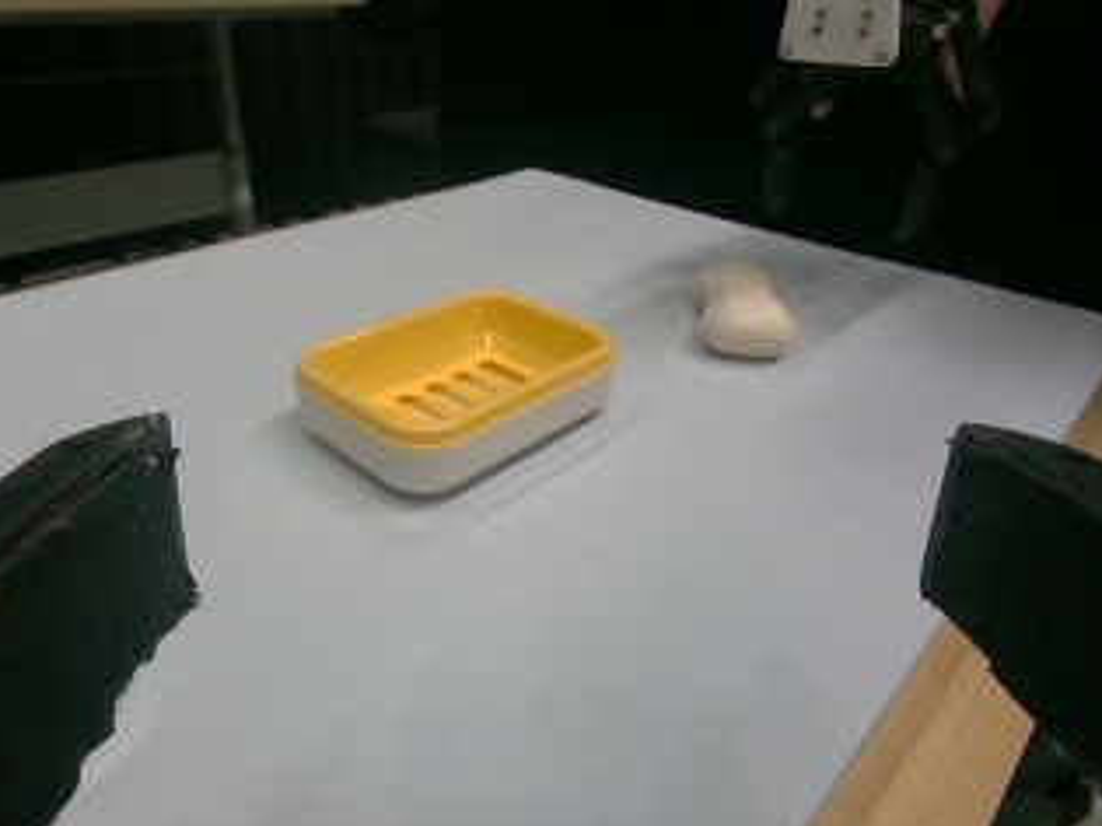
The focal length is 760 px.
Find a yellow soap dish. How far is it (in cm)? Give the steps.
Pixel: (439, 390)
Endpoints: (324, 437), (608, 337)
Size in the image = √((608 − 324)² + (437 − 337)²) = 301 px
Actual size ≈ 13.6 cm
Distance = focal length × actual size / size in the image = 760 × 13.6 / 301 = 34.3 cm
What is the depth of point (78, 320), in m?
0.443
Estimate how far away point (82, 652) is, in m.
0.070
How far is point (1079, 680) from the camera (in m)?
0.072
